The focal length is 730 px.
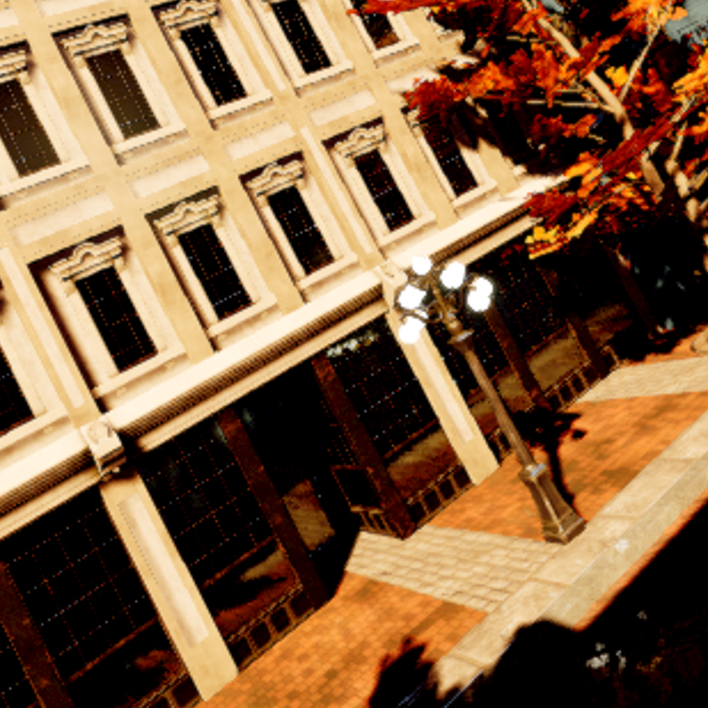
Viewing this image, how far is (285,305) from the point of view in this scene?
1093 centimetres

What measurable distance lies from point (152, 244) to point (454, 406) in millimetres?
5448

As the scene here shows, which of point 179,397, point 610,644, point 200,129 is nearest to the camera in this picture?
point 610,644

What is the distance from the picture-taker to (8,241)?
30.1 ft

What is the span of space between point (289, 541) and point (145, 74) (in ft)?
23.5

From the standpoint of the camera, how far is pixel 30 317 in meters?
9.25

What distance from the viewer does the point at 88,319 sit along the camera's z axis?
31.9 feet

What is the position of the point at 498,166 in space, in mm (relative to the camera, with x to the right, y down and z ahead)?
(2607, -3482, 13261)

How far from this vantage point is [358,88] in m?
12.1

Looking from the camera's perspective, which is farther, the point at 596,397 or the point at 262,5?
the point at 596,397

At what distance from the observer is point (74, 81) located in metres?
9.80

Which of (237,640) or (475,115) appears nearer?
(237,640)

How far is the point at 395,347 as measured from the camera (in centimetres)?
1187

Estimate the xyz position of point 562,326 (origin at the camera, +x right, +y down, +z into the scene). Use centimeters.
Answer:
(371, -59, 1363)

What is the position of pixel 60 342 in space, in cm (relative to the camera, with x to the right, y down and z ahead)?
(-384, -18, 937)

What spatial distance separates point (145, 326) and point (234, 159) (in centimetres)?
294

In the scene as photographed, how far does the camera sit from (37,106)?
31.8ft

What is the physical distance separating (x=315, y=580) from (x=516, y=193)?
7.36m

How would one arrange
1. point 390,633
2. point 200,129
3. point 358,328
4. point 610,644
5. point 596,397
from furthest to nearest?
point 596,397
point 358,328
point 200,129
point 390,633
point 610,644

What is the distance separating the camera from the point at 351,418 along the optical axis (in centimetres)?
1128

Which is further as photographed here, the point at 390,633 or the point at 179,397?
the point at 179,397

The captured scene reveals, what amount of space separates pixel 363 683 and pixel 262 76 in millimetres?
8618

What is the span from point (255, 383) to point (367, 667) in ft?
12.6
